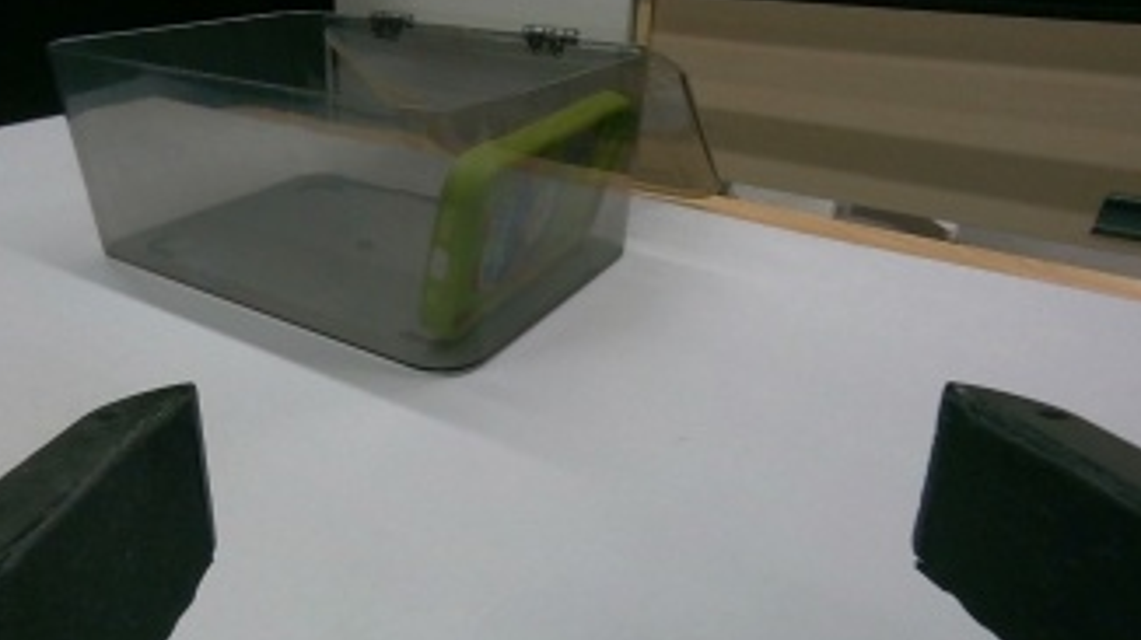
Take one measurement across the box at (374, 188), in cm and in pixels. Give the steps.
Real size ~ 25.1 cm
Opposite edges: (82, 164), (623, 210)
Size in pixels = sqrt((623 - 82)**2 + (210 - 164)**2) = 543 px
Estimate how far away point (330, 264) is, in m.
0.288
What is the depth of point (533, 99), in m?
0.264
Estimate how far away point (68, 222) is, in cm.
41.7
